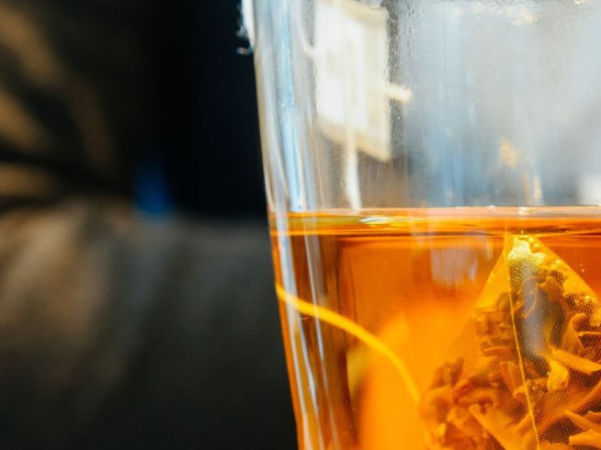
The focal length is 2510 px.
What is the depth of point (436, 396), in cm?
32.0
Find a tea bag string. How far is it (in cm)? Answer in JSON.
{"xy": [352, 331], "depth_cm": 33.4}
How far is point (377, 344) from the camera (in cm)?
32.9
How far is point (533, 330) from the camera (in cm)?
30.9
